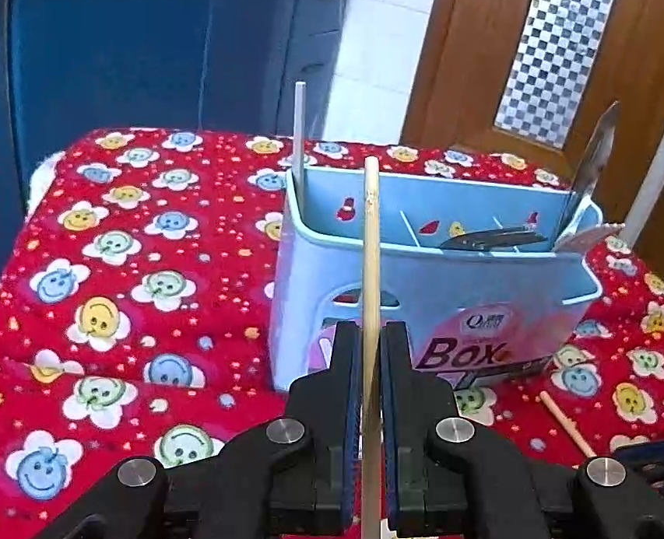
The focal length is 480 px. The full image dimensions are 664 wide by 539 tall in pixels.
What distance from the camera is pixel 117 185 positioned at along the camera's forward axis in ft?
1.271

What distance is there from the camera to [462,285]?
8.57 inches

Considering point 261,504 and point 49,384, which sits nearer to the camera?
point 261,504

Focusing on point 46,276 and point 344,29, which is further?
point 344,29

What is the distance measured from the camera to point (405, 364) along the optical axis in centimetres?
10.5

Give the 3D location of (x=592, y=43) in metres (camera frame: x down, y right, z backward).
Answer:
(-0.699, 0.817, -1.229)

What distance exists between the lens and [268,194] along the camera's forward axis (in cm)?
41.9

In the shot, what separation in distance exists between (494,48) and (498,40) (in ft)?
0.105

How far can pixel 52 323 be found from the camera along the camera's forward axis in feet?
0.858

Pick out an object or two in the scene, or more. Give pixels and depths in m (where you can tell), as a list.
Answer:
- box [431, 278]: 0.212 m
- chopstick [370, 301]

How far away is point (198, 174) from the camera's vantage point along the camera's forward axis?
42.7cm

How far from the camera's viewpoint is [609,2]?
1137 mm

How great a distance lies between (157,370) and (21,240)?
157 mm

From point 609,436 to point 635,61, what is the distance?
1.436 m

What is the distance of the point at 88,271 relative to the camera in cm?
29.5

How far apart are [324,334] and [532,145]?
1501 millimetres

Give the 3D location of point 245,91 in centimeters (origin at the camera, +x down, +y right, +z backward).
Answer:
(-43.9, -22.3, -113.2)

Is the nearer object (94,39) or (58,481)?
(58,481)
